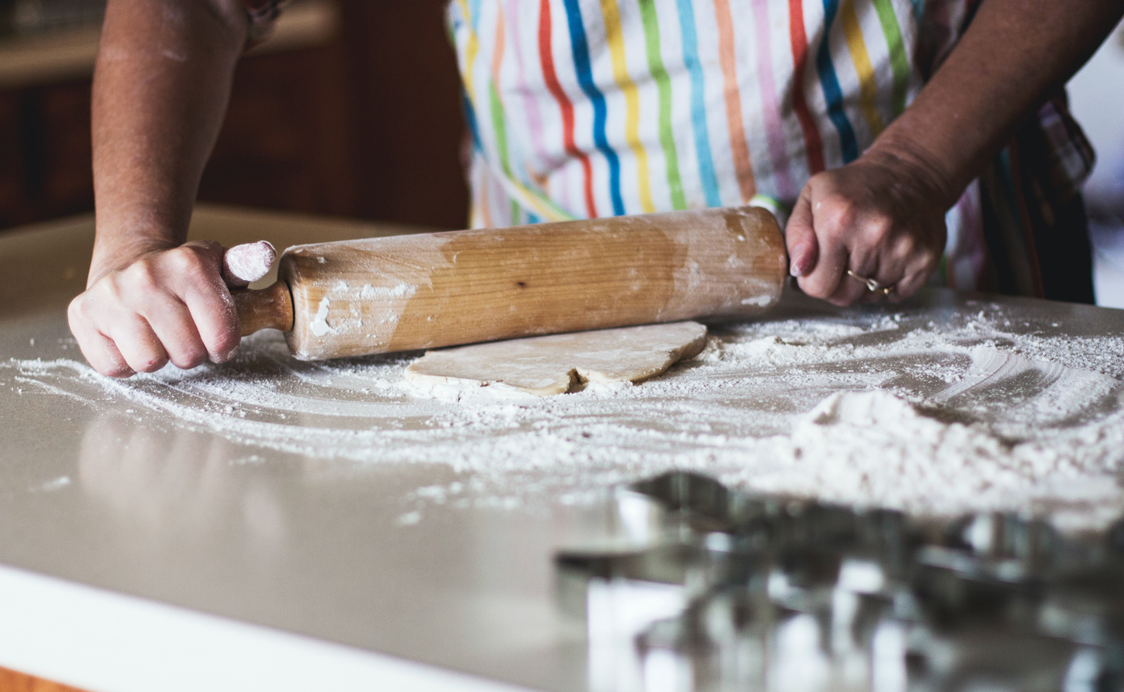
Question: How far should the jaws open to grab the flour-dusted rolling pin at pixel [520, 284] (centimetres)? Reply in plain English.
Answer: The span of the flour-dusted rolling pin at pixel [520, 284] from edge to edge is 5.7 cm.

Question: What is the real-world size of the rolled out dough at its longest (centimetres)? Reply in plain English.
Answer: Judging from the image, the rolled out dough is about 15.9 cm long.

